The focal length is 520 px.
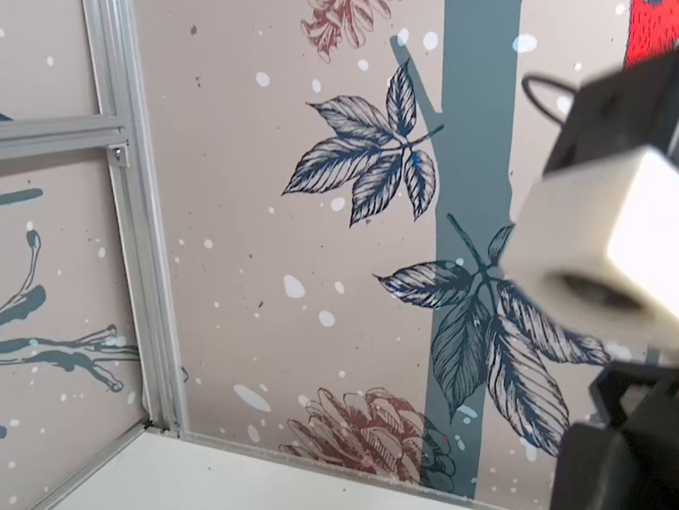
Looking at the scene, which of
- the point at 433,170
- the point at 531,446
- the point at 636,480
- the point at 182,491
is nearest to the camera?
the point at 636,480

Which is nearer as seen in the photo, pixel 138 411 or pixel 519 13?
pixel 519 13

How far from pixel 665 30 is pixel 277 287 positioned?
557 mm

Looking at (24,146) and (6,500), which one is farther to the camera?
(6,500)

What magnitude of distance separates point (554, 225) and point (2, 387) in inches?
30.73

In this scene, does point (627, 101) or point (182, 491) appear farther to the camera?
point (182, 491)

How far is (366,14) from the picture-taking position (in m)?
0.62

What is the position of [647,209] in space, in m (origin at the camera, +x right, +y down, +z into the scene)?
(0.049, -0.007, 0.076)

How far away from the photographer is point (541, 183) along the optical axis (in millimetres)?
99

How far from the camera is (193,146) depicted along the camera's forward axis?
759 mm

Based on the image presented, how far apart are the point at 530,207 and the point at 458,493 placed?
75.0cm

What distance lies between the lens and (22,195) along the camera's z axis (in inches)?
27.86

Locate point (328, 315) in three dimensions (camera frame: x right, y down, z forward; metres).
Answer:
(-0.009, 0.081, 0.750)

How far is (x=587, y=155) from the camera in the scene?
9.0 centimetres

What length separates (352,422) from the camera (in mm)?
787

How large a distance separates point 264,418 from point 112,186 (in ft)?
1.24

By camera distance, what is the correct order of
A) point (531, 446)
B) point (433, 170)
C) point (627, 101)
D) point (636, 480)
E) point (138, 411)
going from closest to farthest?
1. point (627, 101)
2. point (636, 480)
3. point (433, 170)
4. point (531, 446)
5. point (138, 411)

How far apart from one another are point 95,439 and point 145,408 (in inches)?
3.32

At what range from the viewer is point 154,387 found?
888 mm

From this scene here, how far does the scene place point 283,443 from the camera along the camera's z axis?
0.85m

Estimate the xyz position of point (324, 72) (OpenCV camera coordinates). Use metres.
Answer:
(-0.010, -0.198, 0.657)

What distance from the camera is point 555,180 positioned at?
0.313ft

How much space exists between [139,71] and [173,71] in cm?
5.0
